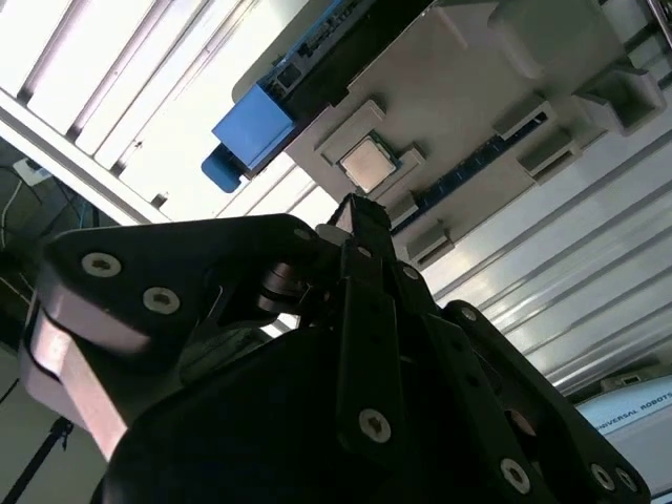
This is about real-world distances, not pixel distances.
How far would I have to move to get from the spot at pixel [522, 58] to the spot at pixel [573, 240] in a straight line? 9.9 inches.
Given the spot at pixel [522, 58] and the spot at pixel [573, 240], return the one farther from the camera. The spot at pixel [573, 240].
Could you estimate how much farther the spot at pixel [244, 84] is from the camera than the spot at pixel [116, 264]? 8.4 inches.
If you stretched a string from the spot at pixel [116, 264] straight to the spot at pixel [624, 166], how long would it be? 14.5 inches.
Are the camera and the spot at pixel [542, 113] less than 5 inches apart? No.
Depth reading at the spot at pixel [308, 341]? 3.5 inches.
